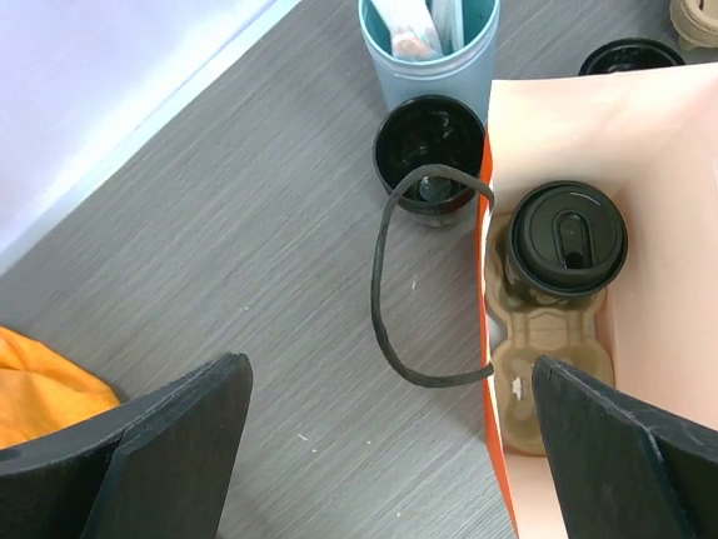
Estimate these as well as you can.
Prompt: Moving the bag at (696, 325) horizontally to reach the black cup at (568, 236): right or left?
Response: left

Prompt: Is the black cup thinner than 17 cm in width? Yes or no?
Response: yes

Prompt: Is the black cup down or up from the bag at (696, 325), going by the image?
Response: up

